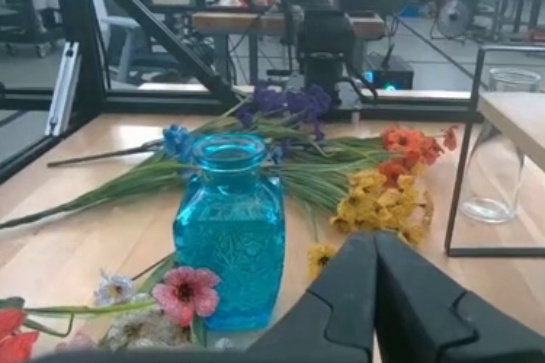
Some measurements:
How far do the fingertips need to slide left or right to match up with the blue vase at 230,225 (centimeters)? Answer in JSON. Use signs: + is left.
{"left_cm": 6.9}

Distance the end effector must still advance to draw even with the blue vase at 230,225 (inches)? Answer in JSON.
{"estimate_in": 6.1}

